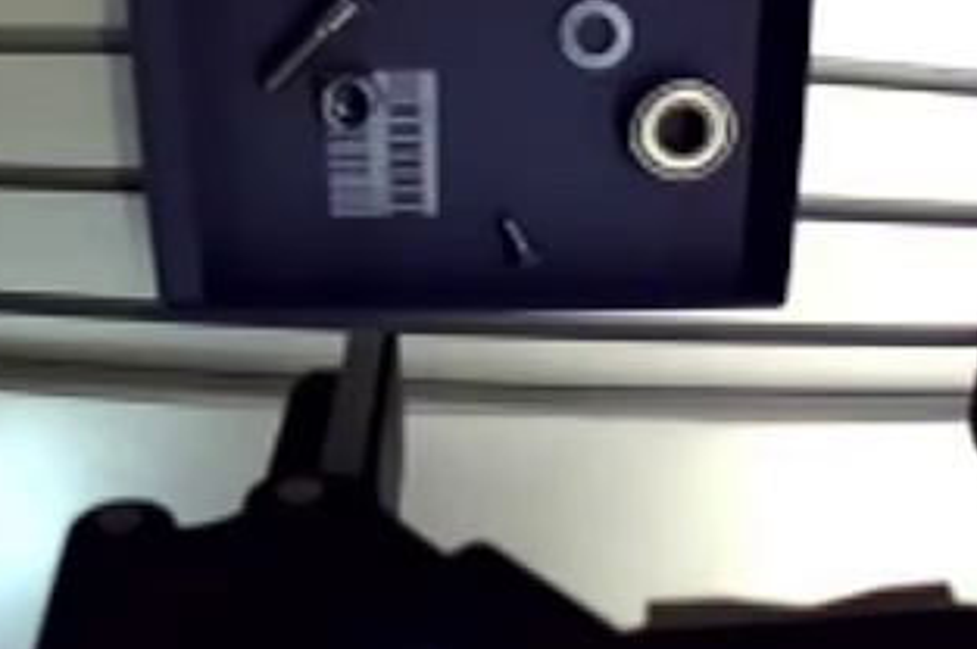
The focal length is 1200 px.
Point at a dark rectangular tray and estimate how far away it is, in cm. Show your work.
Location: (647, 244)
Edge pixels: (142, 115), (800, 115)
Size in the image = 800 - 142 = 658 px
True size ≈ 20.8 cm
Distance from the camera = focal length · true size / size in the image = 1200 · 20.8 / 658 = 37.9 cm
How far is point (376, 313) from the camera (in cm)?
39.9
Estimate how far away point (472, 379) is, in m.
0.437
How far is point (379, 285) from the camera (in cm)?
41.1
